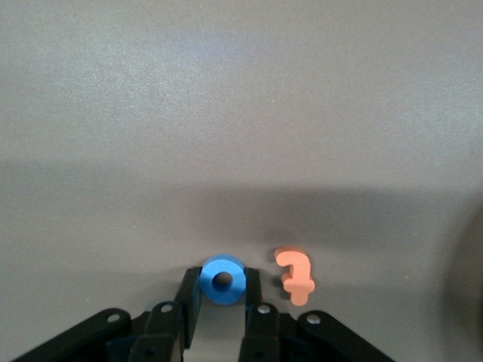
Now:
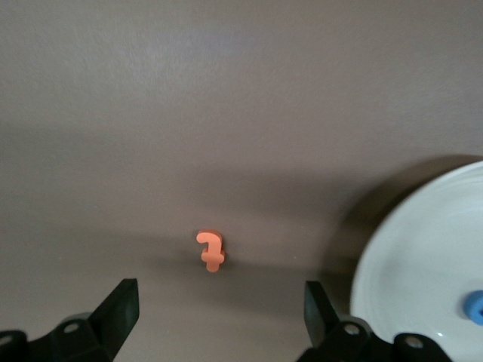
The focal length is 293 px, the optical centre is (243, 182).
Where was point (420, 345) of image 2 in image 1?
on the gripper
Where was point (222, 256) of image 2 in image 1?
[312, 283]
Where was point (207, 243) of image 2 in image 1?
[291, 266]
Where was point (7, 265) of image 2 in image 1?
[23, 315]
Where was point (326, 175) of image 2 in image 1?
[445, 162]
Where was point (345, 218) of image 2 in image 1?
[474, 218]
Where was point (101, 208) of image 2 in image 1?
[146, 228]
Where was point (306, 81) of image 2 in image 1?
[412, 39]
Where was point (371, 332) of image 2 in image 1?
on the gripper
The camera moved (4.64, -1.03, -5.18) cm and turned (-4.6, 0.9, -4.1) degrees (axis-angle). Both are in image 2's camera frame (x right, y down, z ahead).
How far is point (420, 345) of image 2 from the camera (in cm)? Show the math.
Same point in image 1: it moves with the camera, so can't triangulate
Depth ~ 9.4 cm
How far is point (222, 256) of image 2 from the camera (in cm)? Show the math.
Same point in image 1: (312, 283)
Lens distortion: small
Corrected for the turn = (312, 283) rotated by (4.6, -0.9, 4.1) degrees = (299, 261)
Disparity in x = 299 - 222 = 77 px
Pixels from centre = 299 - 243 = 56 px
Depth = (focal length * move right - pixels from centre * move ahead) / disparity = (293 * 4.64 - 56 * (-5.18)) / 77 = (1359.52 - (-290.08)) / 77 = 1649.6 / 77 = 21.4 cm
